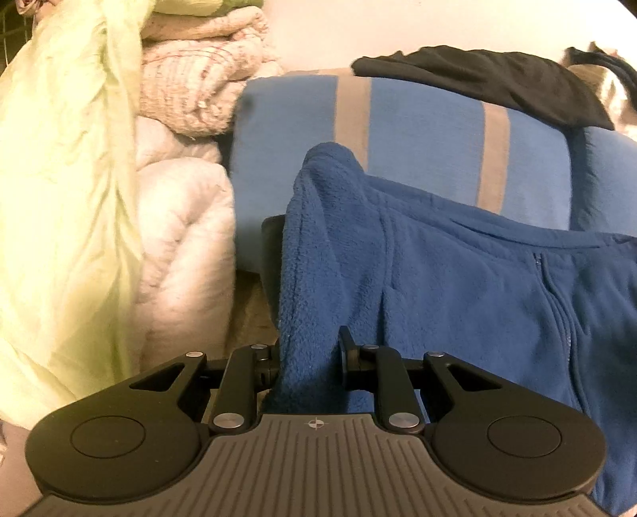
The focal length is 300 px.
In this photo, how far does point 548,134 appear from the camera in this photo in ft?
1.089

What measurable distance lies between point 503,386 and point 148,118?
47.6 centimetres

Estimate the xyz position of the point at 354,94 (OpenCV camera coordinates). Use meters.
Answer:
(0.047, -0.233, 0.349)

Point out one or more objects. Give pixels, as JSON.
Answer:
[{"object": "blue fleece jacket", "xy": [458, 278]}]

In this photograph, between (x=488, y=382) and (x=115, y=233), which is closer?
(x=488, y=382)

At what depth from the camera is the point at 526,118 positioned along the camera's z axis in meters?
0.329

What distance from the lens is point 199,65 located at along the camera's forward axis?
0.304m

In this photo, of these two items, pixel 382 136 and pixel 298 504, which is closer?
pixel 298 504

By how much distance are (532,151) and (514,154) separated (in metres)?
0.040

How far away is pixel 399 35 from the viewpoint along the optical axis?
0.505 m

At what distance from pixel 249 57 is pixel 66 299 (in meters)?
0.447

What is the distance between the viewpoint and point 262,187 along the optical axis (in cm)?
39.7

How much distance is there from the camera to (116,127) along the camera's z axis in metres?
0.171

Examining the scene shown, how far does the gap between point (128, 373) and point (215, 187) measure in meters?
0.255

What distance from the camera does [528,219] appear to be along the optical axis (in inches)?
14.30

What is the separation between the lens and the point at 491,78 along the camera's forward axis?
1.069 ft

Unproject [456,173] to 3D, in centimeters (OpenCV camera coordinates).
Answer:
(18.8, -12.8, 36.0)

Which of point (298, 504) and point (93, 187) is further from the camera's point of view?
point (93, 187)
